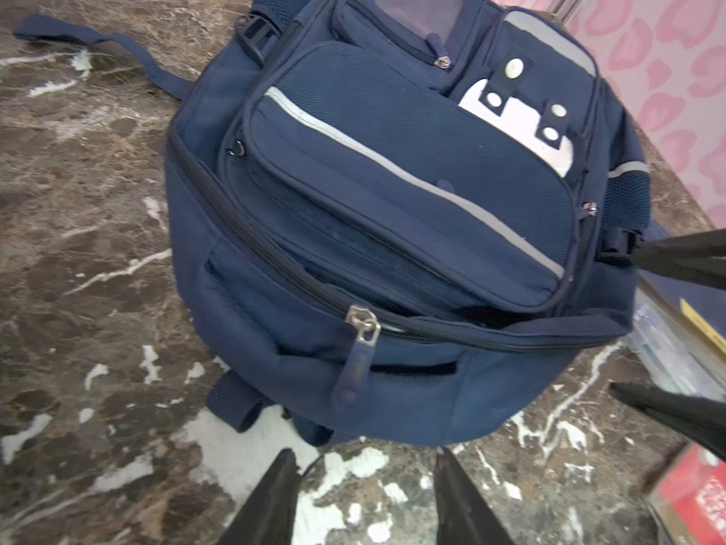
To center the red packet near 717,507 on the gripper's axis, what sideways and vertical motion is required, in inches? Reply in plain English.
The sideways and vertical offset from the gripper's axis to the red packet near 717,507 is 10.8 in to the right and 6.6 in down.
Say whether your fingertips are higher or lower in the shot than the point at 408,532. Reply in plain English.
The fingertips are higher in the shot.
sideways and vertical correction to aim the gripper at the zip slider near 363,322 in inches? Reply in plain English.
To center the zip slider near 363,322 on the tool axis, the gripper moves 0.1 in to the right and 0.6 in up.
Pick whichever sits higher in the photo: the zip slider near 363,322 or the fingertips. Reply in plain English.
In the photo, the zip slider near 363,322 appears higher than the fingertips.
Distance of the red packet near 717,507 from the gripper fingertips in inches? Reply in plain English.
Measured at the fingertips, my distance to the red packet near 717,507 is 13.1 in.
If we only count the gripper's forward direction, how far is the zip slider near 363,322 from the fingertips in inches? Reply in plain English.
The approach depth from the fingertips to the zip slider near 363,322 is about 2.0 in.
